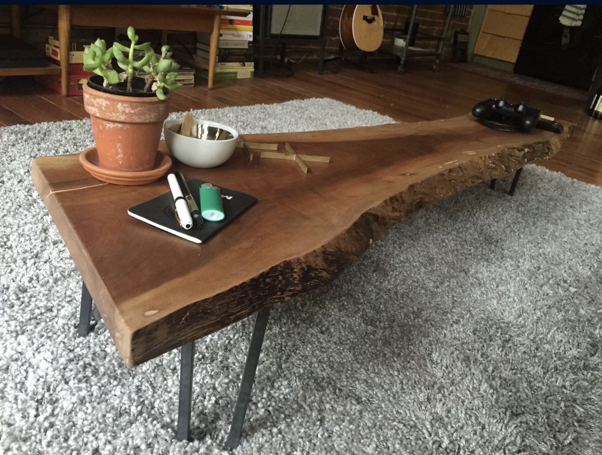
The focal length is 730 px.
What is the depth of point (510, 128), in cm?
160.0
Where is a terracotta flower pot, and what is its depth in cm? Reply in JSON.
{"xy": [125, 128], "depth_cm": 89.8}
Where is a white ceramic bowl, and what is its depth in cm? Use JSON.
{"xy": [199, 145], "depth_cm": 99.9}
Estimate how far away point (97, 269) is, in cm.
78.9
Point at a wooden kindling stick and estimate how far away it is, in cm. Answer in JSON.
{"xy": [296, 157], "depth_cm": 112.8}
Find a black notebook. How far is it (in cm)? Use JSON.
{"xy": [167, 213], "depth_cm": 88.6}
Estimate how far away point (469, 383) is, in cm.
110.0
